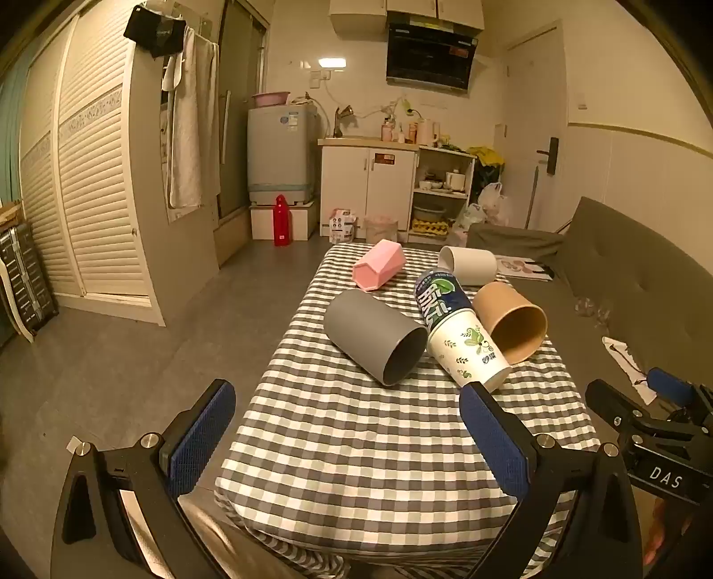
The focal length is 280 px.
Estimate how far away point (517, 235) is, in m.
1.138
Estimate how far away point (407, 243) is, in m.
2.122
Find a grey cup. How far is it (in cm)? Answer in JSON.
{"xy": [374, 341], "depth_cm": 25.2}
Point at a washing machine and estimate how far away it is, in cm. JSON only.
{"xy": [281, 152], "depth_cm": 172.1}
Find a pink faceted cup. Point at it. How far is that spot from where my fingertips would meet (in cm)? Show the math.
Where the fingertips would meet: at (346, 376), depth ≈ 13.1 cm
Pink faceted cup: at (379, 265), depth ≈ 42.4 cm
Ahead = object depth − fingertip depth = 42.4 − 13.1 = 29.3 cm
Right of the fingertips ≈ 5.1 cm
Down from the fingertips ≈ -9.6 cm
Distance = √(ahead² + right² + down²) = √(29.3² + 5.1² + (-9.6)²) = 31.3 cm
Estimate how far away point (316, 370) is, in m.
0.290
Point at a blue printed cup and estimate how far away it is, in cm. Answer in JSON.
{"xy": [439, 294], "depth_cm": 32.4}
